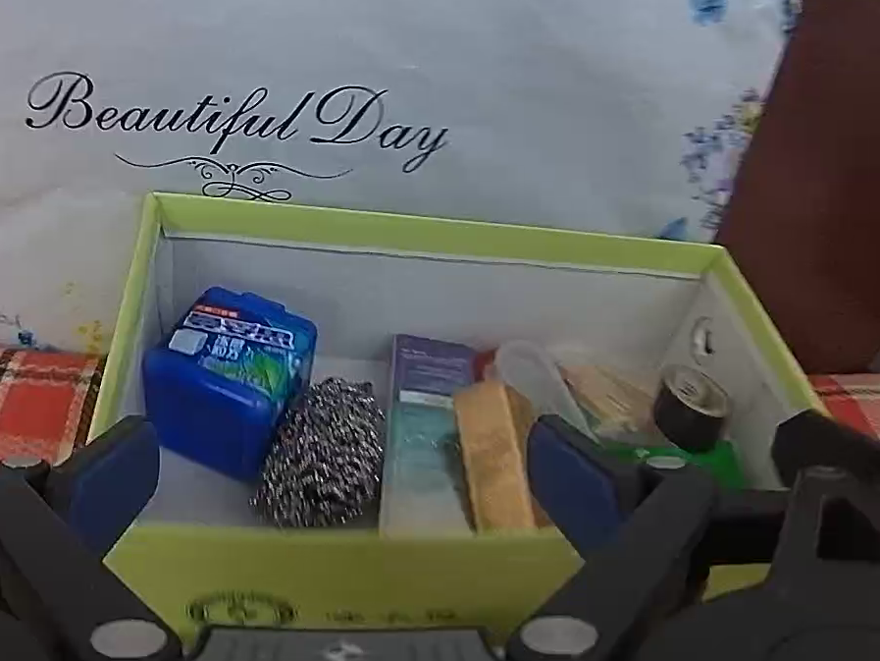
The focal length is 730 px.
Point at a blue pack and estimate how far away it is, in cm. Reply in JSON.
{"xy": [229, 370], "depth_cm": 27.9}
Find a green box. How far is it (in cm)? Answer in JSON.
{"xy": [370, 277], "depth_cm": 33.4}
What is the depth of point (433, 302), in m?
0.344
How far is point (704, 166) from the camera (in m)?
0.319
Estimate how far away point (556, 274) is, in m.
0.339
